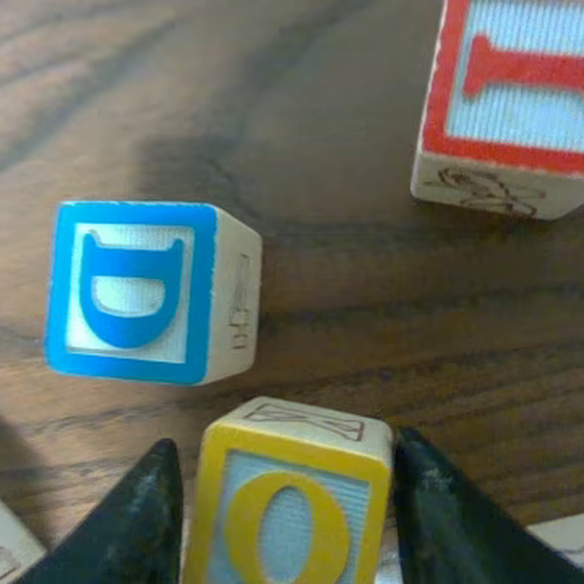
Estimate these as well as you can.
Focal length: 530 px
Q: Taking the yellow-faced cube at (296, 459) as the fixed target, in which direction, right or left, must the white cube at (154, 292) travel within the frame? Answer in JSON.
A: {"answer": "right"}
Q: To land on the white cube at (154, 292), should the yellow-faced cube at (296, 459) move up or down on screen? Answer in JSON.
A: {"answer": "up"}
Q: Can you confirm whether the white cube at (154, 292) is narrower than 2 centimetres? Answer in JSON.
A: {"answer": false}
